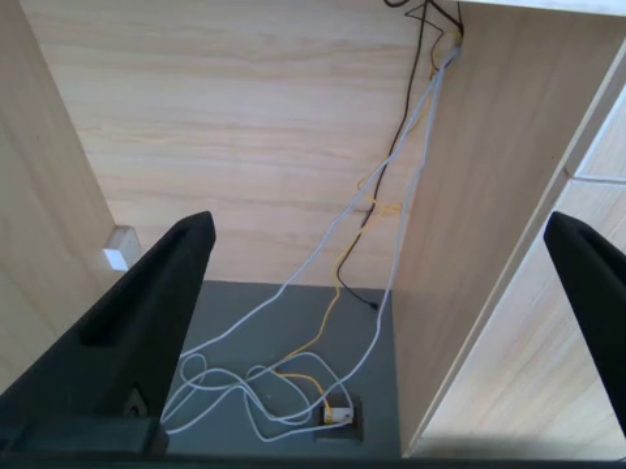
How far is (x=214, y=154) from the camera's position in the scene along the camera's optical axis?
0.961 metres

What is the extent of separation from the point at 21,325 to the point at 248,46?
2.110ft

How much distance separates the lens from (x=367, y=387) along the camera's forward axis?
1.042 meters

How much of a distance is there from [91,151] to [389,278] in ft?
2.523

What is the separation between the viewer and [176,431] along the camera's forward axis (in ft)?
3.323

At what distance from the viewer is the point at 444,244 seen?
2.334 ft

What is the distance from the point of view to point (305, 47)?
780mm

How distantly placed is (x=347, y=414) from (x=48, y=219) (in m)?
0.741

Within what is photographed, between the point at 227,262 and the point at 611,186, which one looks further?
the point at 227,262

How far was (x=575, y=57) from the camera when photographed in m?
0.350

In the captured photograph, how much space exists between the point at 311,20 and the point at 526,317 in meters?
0.582

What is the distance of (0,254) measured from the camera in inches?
30.65

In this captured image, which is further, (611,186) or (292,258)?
(292,258)

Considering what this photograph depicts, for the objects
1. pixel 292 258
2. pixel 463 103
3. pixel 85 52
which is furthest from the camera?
pixel 292 258

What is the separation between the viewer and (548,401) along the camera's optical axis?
64.7cm

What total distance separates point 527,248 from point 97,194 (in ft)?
3.066

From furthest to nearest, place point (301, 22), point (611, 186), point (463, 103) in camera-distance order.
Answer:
point (301, 22), point (463, 103), point (611, 186)

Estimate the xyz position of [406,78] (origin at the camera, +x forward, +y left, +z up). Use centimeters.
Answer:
(79.7, -17.2, 28.5)

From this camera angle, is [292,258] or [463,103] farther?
[292,258]

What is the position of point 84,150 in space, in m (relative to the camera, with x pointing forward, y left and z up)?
(0.978, 0.480, 0.177)

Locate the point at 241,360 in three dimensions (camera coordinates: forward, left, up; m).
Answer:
(1.097, 0.172, -0.313)

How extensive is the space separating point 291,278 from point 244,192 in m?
0.313

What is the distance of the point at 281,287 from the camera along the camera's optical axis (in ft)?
4.013
